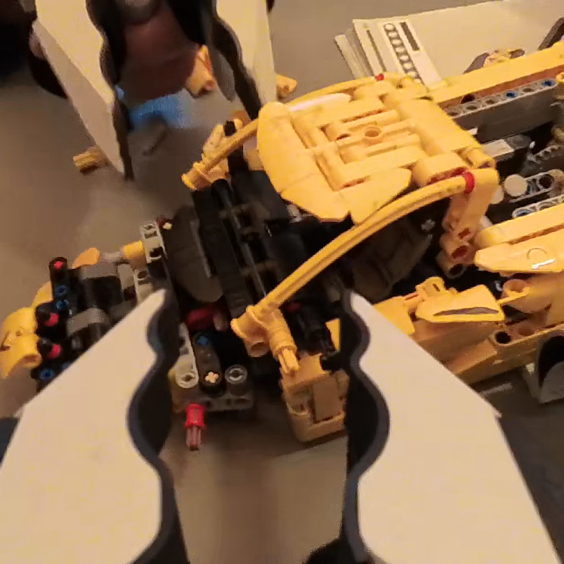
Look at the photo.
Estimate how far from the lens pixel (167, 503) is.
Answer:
0.074 m
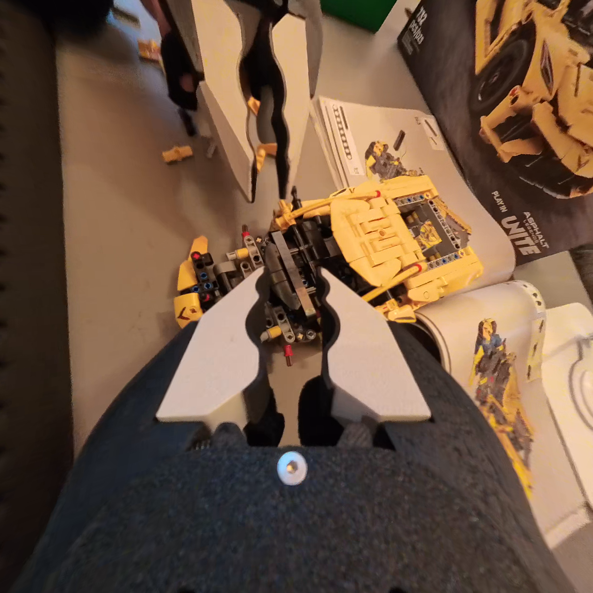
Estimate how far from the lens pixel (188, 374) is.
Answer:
0.074 m
